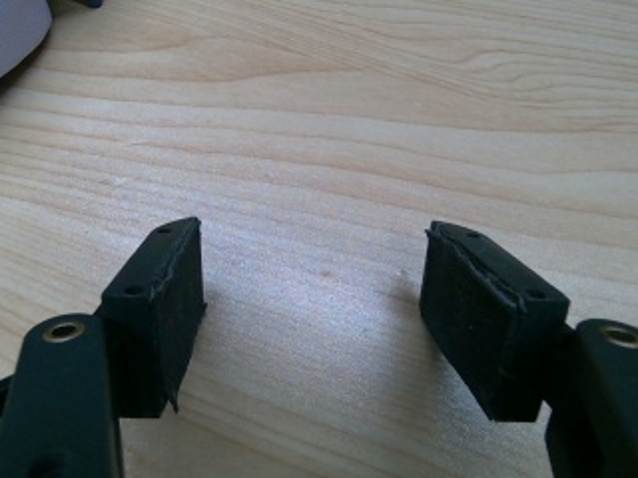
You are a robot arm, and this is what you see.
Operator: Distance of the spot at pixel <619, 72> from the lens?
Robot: 159mm.
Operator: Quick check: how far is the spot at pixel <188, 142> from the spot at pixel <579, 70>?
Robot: 135mm.
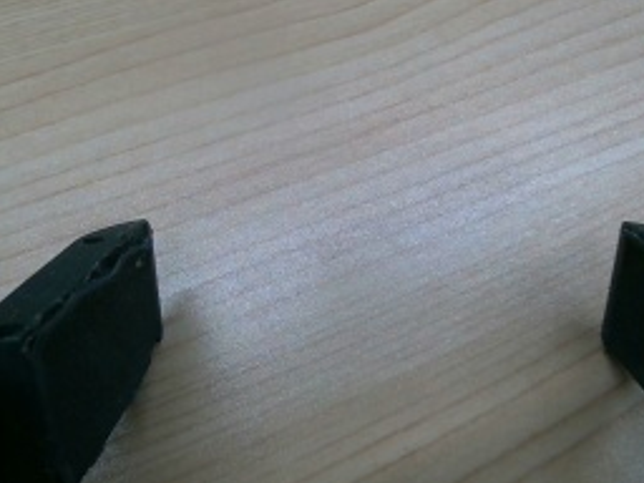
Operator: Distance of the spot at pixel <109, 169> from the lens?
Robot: 117mm.
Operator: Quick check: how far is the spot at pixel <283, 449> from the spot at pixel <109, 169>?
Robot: 68mm.
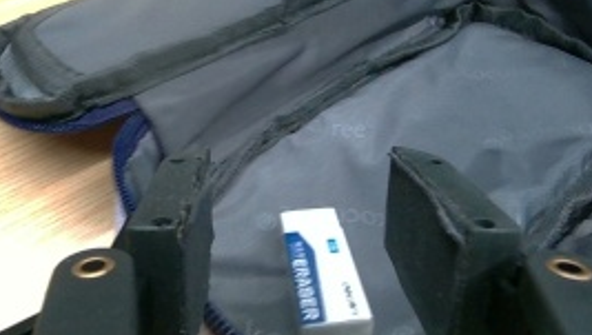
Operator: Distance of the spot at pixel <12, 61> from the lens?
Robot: 171mm.
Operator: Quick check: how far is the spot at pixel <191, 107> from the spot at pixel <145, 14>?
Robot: 49mm.
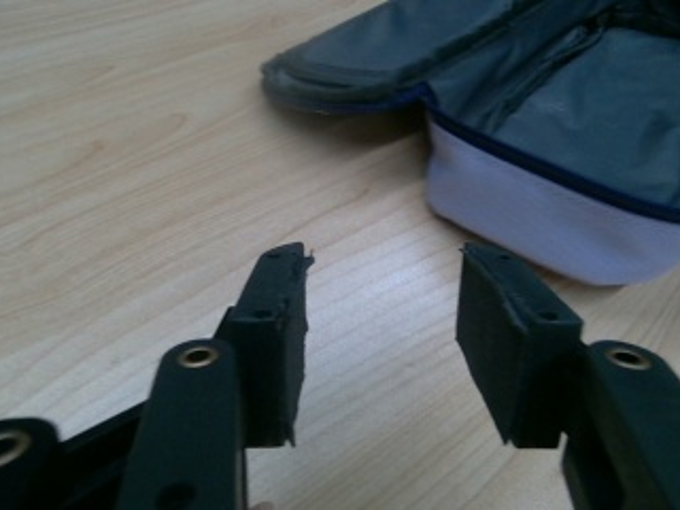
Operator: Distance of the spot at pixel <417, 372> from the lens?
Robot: 158mm.
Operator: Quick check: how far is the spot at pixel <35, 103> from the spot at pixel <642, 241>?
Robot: 283mm.
